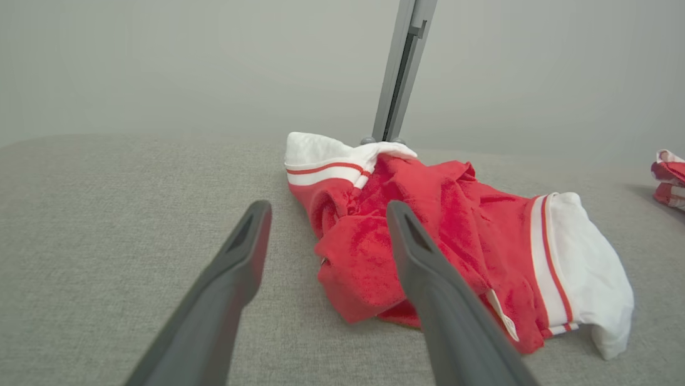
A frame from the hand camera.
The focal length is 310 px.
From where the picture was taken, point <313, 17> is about 57 centimetres away.
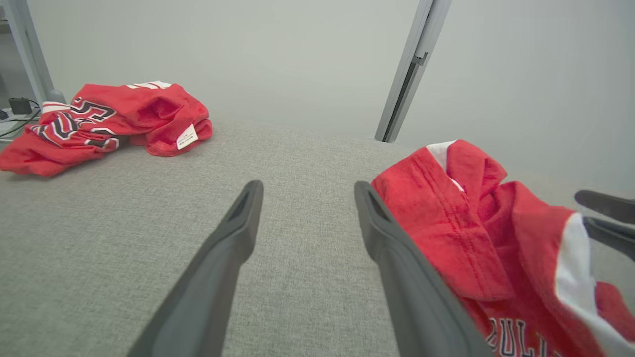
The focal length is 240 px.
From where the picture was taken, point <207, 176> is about 27 centimetres away.
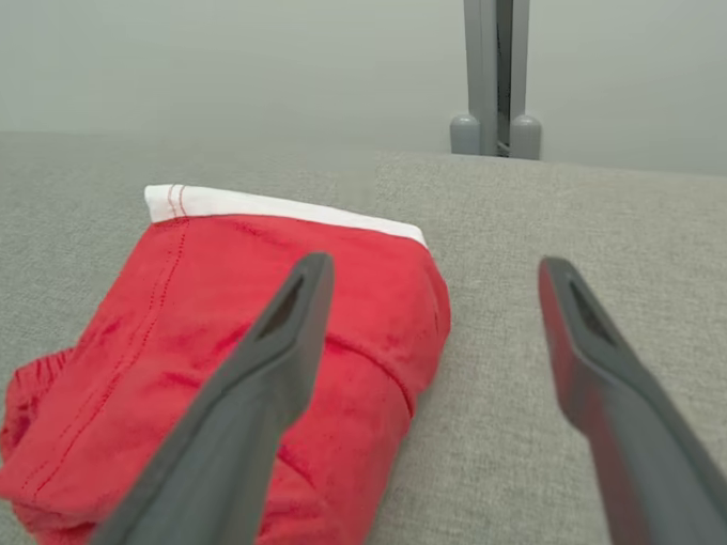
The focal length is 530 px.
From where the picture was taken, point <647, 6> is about 48 centimetres away.
